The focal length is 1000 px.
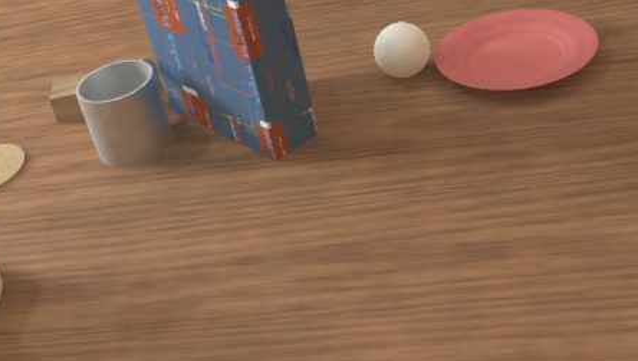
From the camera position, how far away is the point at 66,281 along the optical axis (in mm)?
886

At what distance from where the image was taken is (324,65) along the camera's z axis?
110.7cm

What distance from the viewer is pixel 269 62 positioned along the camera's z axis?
92.4 centimetres

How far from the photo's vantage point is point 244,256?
86.7 centimetres

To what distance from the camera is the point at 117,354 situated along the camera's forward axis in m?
0.798

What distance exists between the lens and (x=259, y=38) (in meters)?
0.905

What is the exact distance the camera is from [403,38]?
40.00 inches

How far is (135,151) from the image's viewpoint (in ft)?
3.308

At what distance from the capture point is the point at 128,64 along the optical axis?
3.396 ft
